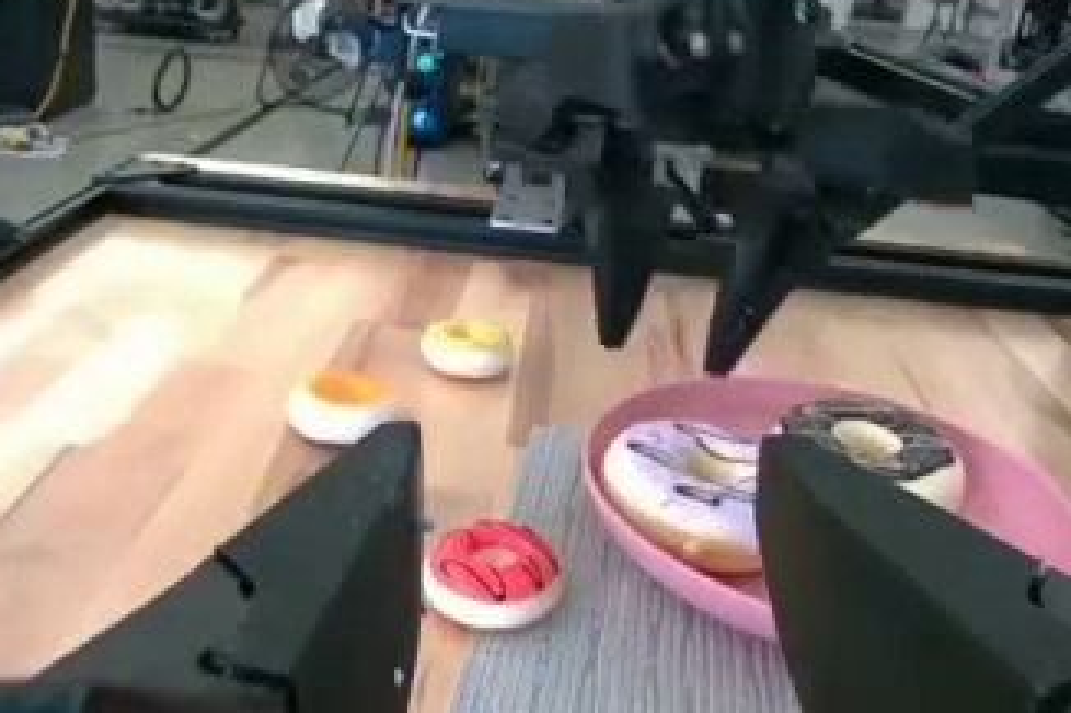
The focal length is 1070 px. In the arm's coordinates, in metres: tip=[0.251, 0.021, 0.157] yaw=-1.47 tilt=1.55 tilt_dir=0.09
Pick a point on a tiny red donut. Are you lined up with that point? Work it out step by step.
Tiny red donut: pixel (481, 576)
Where the gripper would land if lowered vertically: below the image
Error right in the image ≈ -0.005 m
Error up in the image ≈ 0.221 m
Image right, in the arm's axes = (cos(yaw), sin(yaw)) = (cos(-1.47), sin(-1.47)) = (0.101, -0.995)
Image up, in the arm's axes = (-sin(yaw), cos(yaw)) = (0.995, 0.101)
Move = error right × image right + error up × image up = -0.005 × (0.101, -0.995) + 0.221 × (0.995, 0.101) = (0.219, 0.027) m
New position = tip + move = (0.251, 0.021) + (0.219, 0.027) = (0.470, 0.048) m
Distance to move = √(0.219² + 0.027²) = 0.221 m
Lined up (within 0.02 m)? 0.221 ≥ 0.02, so no
